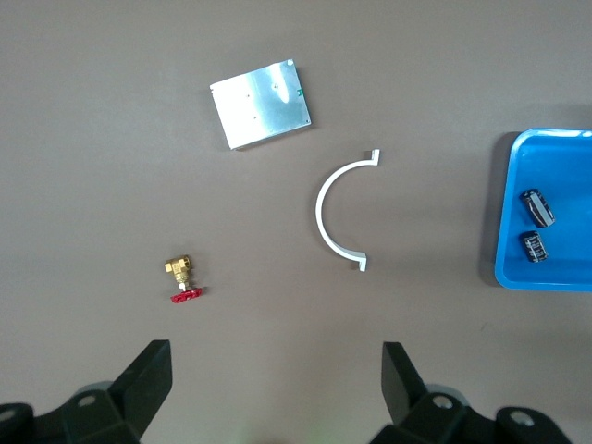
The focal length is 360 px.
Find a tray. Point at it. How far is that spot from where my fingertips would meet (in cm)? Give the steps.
Where the fingertips would meet: pixel (276, 361), depth ≈ 16.4 cm
Tray: pixel (555, 274), depth ≈ 61.5 cm
Forward = object depth - fingertip depth = 61.5 - 16.4 = 45.1 cm
Right of the fingertips ≈ 45.4 cm
Down from the fingertips ≈ 2.1 cm
Total distance = sqrt(forward^2 + right^2 + down^2) = sqrt(45.1^2 + 45.4^2 + 2.1^2) = 64.0 cm
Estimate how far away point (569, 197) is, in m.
0.60
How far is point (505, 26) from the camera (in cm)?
55.8
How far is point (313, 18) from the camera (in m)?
0.55
